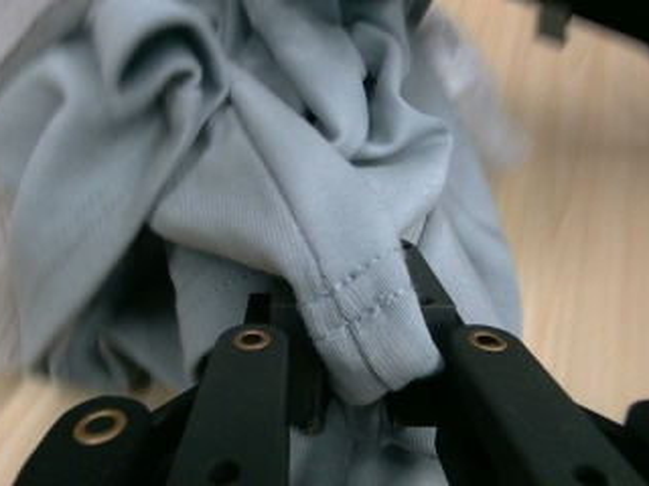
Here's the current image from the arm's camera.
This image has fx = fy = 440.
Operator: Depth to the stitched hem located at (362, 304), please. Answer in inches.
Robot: It's roughly 2.9 inches from the lens.
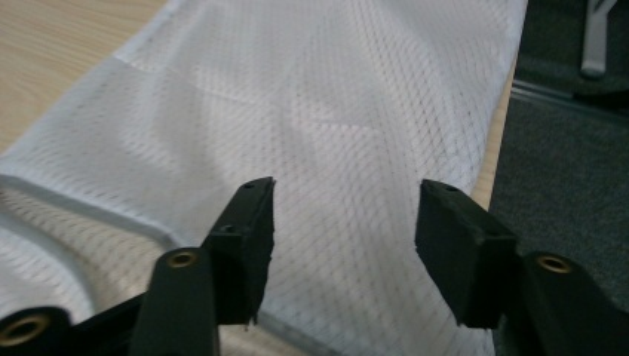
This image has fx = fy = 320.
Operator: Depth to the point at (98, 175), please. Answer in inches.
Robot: It's roughly 7.4 inches from the lens.
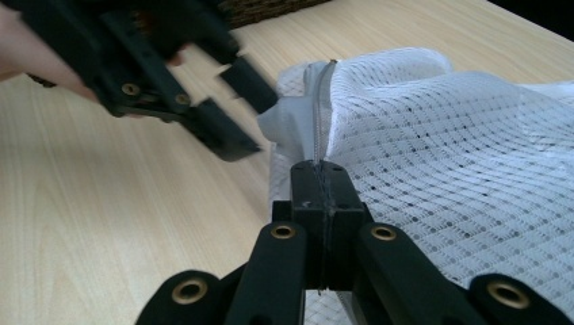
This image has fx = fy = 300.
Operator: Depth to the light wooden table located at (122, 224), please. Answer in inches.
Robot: It's roughly 8.4 inches from the lens.
